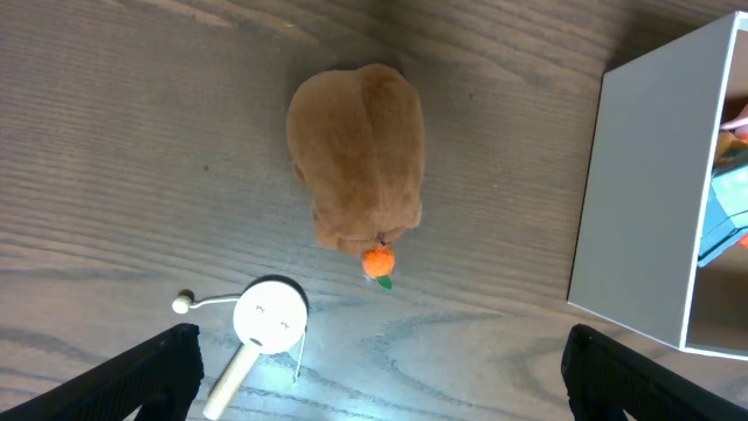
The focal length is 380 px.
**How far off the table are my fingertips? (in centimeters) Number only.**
18.8

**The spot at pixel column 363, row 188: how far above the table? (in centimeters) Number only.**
7.8

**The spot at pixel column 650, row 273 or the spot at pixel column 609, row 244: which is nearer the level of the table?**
spot at pixel column 609, row 244

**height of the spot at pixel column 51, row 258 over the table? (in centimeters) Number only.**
0.0

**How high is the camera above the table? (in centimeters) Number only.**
28.2

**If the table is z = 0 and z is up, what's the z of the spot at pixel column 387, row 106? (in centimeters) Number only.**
8.2

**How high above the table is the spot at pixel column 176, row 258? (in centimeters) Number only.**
0.0

